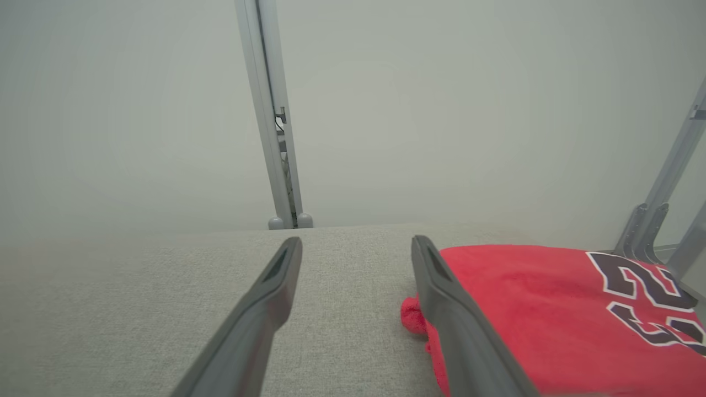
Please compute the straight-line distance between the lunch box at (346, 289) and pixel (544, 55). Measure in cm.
I can't spot any lunch box.

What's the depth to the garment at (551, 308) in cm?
18.1 centimeters

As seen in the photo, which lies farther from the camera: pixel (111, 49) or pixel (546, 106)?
Pixel (546, 106)

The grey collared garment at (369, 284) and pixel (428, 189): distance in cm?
I can't answer that: there isn't a grey collared garment in the photo.

